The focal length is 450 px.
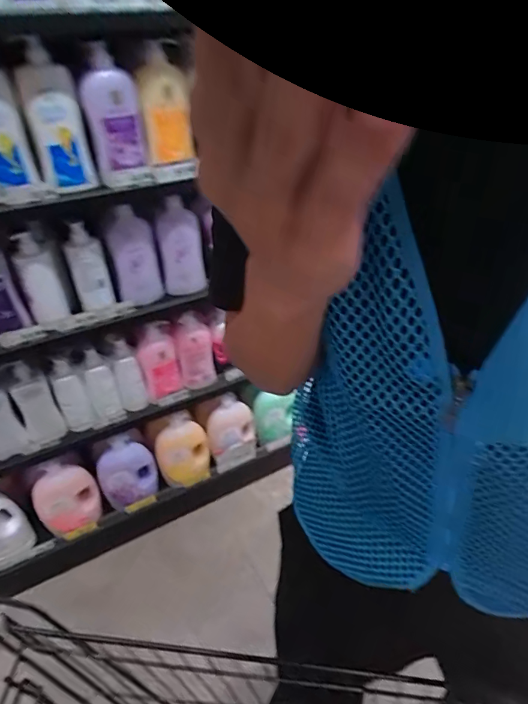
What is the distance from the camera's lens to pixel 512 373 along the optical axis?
0.244 metres

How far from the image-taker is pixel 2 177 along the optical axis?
0.830 metres

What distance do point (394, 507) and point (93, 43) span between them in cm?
92.2

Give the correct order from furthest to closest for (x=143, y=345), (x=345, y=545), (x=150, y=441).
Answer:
(x=150, y=441) → (x=143, y=345) → (x=345, y=545)

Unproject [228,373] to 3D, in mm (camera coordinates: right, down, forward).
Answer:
(-109, 66, 1393)

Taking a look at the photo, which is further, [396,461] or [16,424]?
[16,424]

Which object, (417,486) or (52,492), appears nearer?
(417,486)

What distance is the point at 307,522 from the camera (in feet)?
1.656

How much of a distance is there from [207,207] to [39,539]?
3.580 feet

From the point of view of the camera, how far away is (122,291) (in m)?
1.093

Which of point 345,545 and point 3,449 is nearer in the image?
point 345,545

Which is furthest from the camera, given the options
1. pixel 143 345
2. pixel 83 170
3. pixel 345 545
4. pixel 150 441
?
pixel 150 441

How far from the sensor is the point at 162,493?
58.09 inches

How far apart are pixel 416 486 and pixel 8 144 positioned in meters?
0.898

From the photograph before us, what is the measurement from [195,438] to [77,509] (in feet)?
1.324

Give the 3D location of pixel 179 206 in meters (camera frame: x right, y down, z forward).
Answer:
(-0.201, -0.347, 1.064)

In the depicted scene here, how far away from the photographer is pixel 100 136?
0.884 meters

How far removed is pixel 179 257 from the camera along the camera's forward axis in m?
1.119

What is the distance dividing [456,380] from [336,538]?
0.910 feet

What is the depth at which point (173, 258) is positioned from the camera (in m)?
1.118

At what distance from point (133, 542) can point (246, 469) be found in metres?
0.449

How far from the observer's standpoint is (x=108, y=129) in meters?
0.871

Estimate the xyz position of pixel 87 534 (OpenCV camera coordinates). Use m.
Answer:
(-0.556, 0.577, 1.411)
